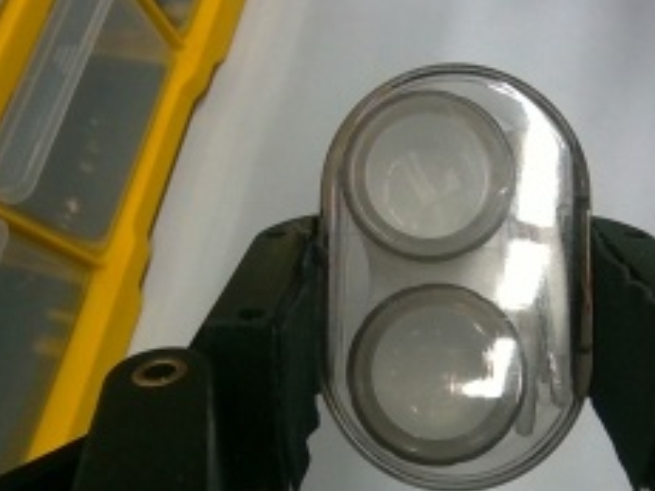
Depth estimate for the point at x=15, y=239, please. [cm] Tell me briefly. The point at x=15, y=239 has a depth from the camera of 25.0 cm.
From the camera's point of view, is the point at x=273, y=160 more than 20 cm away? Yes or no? yes
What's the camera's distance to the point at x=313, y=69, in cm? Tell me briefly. The estimated depth of the point at x=313, y=69 from the camera is 33.8 cm.
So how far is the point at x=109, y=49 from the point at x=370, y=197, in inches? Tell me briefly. The straight-line distance between the point at x=109, y=49 and the point at x=370, y=197 is 9.4 in.
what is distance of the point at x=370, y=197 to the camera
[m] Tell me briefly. In camera coordinates, the point at x=370, y=197 has a depth of 0.083 m.
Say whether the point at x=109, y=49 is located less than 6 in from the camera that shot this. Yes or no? no
